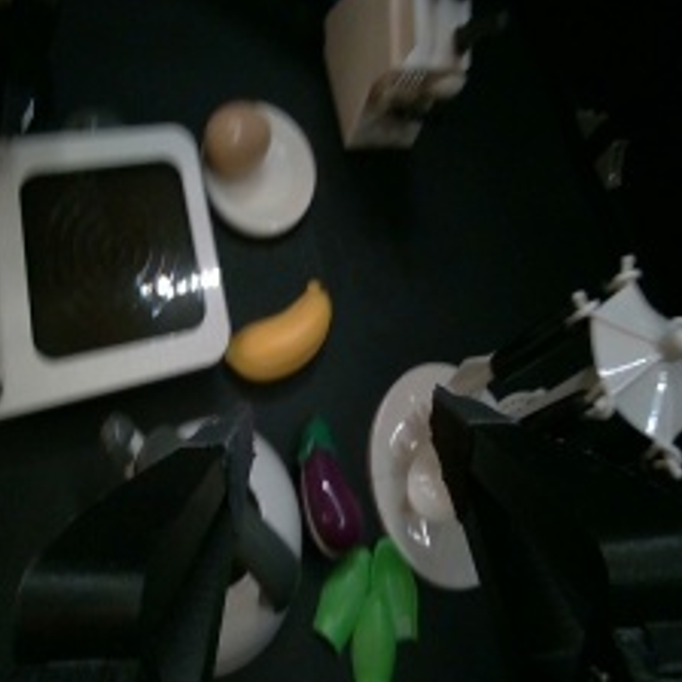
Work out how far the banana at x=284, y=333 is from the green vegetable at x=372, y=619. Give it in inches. 7.1 inches
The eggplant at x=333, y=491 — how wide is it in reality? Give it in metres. 0.033 metres
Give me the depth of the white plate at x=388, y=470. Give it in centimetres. 40.5 centimetres
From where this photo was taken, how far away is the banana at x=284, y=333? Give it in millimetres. 392 millimetres
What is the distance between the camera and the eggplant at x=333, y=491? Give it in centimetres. 35.1 centimetres
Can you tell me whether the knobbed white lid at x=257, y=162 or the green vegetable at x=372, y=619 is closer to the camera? the green vegetable
